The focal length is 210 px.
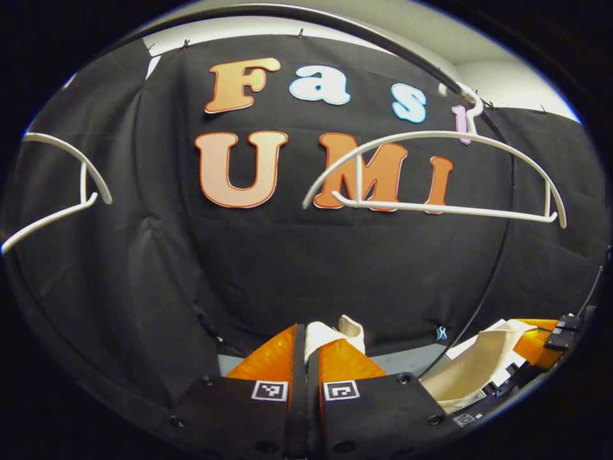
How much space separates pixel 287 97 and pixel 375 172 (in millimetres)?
477

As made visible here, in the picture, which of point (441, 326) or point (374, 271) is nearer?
point (374, 271)

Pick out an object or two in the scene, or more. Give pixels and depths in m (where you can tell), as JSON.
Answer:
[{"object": "hanger", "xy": [64, 185]}, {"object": "cloth", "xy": [322, 333], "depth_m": 0.122}]

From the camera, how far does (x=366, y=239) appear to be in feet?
2.711

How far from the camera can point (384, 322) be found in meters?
1.029

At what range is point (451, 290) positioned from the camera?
1.070 meters

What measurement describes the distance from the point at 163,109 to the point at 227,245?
2.376ft

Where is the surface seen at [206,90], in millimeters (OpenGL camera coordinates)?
(-381, 610, -529)

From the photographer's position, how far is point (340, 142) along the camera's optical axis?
2.245 feet

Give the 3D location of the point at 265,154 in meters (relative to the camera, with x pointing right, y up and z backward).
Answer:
(-0.144, 0.300, -0.663)

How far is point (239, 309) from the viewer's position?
920mm

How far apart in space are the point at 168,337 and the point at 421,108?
1.666 meters

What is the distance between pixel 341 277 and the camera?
0.869m

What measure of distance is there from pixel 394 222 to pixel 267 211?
53.4 centimetres

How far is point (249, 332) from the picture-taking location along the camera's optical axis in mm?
1003

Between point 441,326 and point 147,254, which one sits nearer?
point 147,254

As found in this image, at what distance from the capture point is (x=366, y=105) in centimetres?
66.0

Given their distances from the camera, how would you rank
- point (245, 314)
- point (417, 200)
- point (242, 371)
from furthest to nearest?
1. point (245, 314)
2. point (417, 200)
3. point (242, 371)
